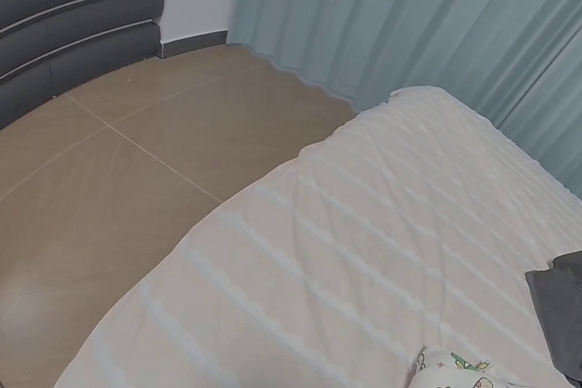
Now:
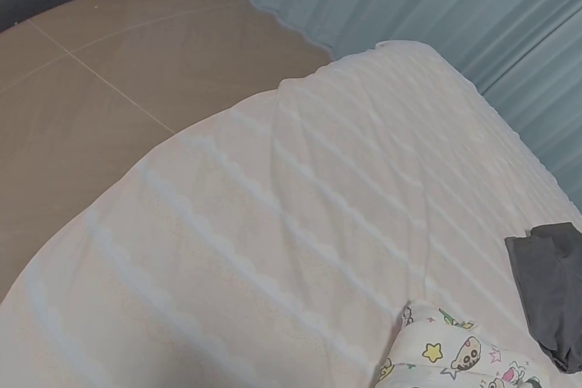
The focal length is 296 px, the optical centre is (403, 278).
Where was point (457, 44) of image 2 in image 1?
[468, 81]
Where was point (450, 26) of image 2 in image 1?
[459, 65]
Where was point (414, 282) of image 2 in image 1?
[429, 328]
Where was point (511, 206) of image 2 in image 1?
[531, 238]
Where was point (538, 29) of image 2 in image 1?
[544, 54]
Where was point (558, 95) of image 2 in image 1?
[573, 116]
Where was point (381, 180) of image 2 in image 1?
[395, 234]
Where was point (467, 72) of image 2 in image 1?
[482, 106]
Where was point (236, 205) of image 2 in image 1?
[265, 274]
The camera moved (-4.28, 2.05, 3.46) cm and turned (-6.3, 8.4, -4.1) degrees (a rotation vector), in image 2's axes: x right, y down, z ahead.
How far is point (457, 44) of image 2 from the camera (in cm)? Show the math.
Same point in image 1: (468, 81)
Lens distortion: too large to triangulate
Depth by eye ≈ 114.4 cm
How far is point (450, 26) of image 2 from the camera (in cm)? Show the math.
Same point in image 1: (459, 65)
Lens distortion: too large to triangulate
Depth by eye ≈ 109.4 cm
